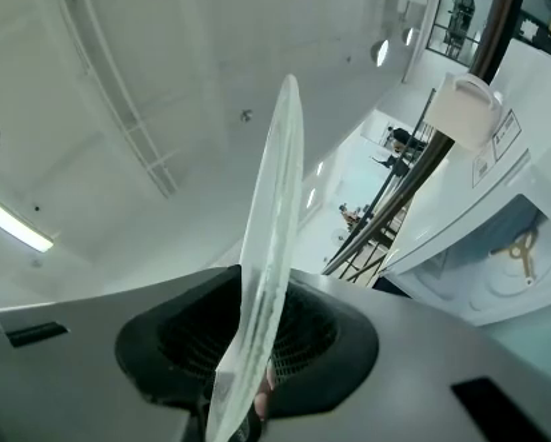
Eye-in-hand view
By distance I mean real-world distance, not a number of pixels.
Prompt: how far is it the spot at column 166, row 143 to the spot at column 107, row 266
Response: Approximately 2.13 metres.

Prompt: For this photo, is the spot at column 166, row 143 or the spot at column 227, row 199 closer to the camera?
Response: The spot at column 166, row 143 is nearer.

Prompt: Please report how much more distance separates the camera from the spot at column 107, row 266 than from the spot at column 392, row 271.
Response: Close to 2.20 metres.

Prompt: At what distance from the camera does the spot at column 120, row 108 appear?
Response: I'd estimate 1.57 metres.

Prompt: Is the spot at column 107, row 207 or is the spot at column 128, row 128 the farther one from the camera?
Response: The spot at column 107, row 207 is the more distant one.

